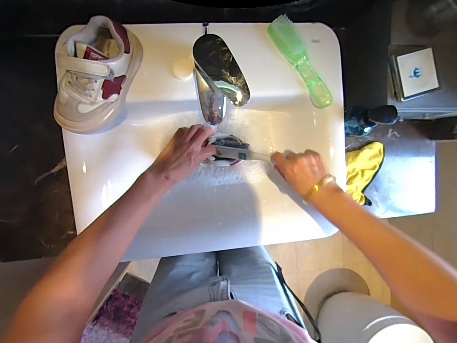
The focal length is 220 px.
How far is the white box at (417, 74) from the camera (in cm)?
41.7
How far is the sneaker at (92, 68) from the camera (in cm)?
35.4
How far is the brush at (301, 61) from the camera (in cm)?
42.2
